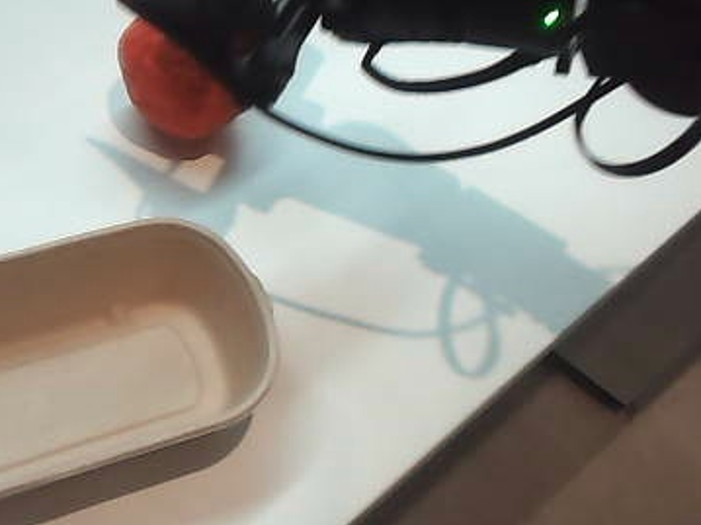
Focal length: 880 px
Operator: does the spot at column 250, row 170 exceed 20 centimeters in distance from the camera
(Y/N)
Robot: Y.
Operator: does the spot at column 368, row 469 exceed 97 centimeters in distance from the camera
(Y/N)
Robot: N.
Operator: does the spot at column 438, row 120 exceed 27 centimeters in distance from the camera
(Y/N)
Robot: Y.
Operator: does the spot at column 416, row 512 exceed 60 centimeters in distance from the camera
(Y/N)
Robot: Y.
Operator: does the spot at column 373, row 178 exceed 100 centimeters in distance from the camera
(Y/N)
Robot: N.
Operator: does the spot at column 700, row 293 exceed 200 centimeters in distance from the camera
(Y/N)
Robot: N.
